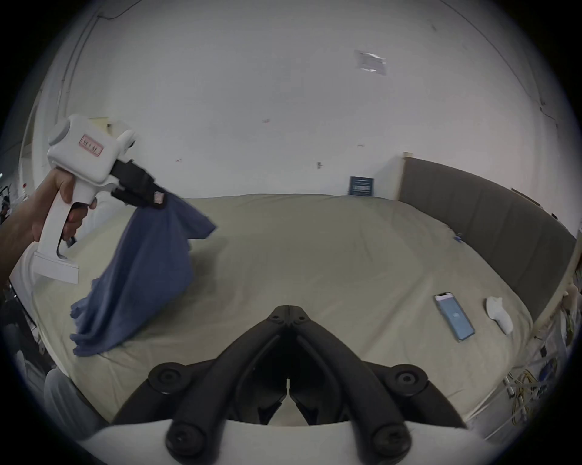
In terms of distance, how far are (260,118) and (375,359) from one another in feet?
3.894

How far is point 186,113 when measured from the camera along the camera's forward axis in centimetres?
83.8

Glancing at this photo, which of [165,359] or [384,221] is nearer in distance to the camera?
[165,359]

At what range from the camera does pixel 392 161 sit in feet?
3.310

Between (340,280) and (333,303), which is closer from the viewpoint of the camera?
(333,303)

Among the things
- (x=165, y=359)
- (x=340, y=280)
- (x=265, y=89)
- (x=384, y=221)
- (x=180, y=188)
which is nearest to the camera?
(x=165, y=359)

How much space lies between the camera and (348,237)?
56.2cm

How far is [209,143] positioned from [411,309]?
1286 millimetres

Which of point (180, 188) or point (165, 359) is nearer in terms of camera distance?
point (165, 359)

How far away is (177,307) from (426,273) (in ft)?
2.073

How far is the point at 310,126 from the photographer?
0.926m

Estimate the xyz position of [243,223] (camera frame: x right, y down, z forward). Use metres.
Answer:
(-0.185, -0.036, 0.653)

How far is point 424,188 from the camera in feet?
2.454

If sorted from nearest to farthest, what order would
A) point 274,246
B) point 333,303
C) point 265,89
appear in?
point 333,303
point 274,246
point 265,89

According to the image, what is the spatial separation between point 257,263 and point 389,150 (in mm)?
1137

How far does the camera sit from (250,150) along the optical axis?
991 millimetres

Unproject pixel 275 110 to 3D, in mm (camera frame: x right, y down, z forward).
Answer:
(-97, -743, 875)

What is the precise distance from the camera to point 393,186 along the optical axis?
109.6cm

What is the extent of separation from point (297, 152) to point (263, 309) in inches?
37.51

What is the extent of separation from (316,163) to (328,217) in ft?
1.658

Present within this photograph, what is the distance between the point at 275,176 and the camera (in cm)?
107.1

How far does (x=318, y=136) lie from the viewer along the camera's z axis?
3.126 feet

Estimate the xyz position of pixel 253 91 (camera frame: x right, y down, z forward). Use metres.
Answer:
(-0.230, -0.867, 0.807)
